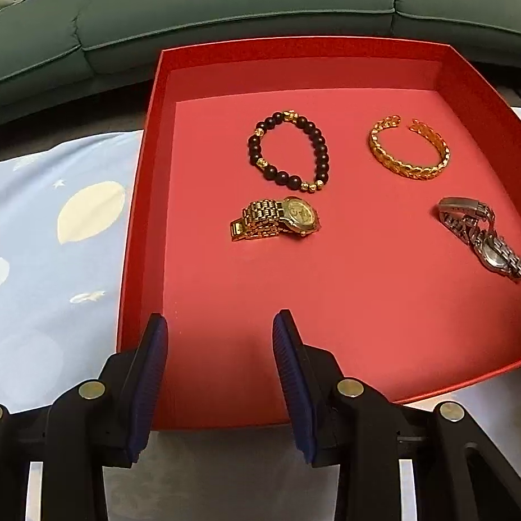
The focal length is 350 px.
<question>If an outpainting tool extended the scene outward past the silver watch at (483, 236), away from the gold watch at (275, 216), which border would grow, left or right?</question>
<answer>right</answer>
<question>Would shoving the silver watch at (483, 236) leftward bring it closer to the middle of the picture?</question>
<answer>yes</answer>
